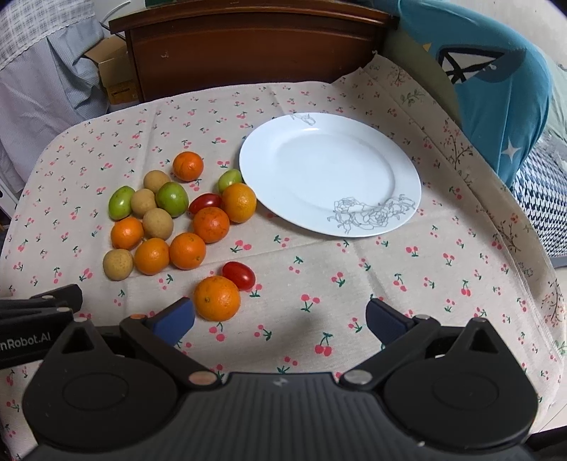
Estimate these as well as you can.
**Estimate the real-world distance between point (256, 49) and point (206, 233). No need to be exact.**
approximately 36 cm

**Which has the larger distance to the camera, point (256, 49) or point (168, 246)?**
point (256, 49)

**Find the depth of point (336, 150). No need to be exact.**
approximately 31 cm

**Where along the depth axis is point (371, 148), counting from the camera? No need to be exact.**
approximately 31 cm

